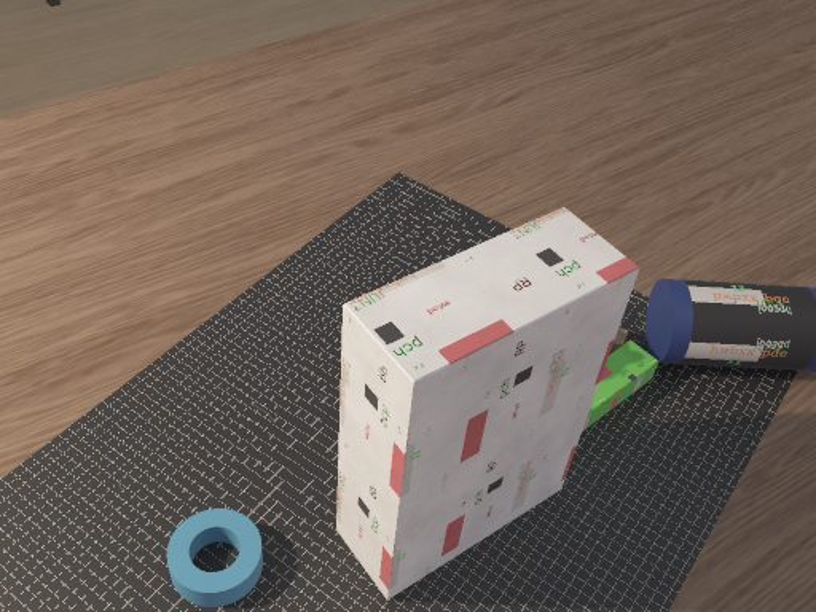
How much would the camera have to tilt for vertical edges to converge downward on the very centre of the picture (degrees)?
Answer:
45
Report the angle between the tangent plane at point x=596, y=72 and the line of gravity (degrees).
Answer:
90
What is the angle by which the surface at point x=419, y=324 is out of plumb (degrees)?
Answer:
90
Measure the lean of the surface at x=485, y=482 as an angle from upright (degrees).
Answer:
0
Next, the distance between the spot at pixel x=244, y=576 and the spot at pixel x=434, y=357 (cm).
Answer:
22.4
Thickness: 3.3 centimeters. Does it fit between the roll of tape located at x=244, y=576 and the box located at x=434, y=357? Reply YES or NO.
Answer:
YES
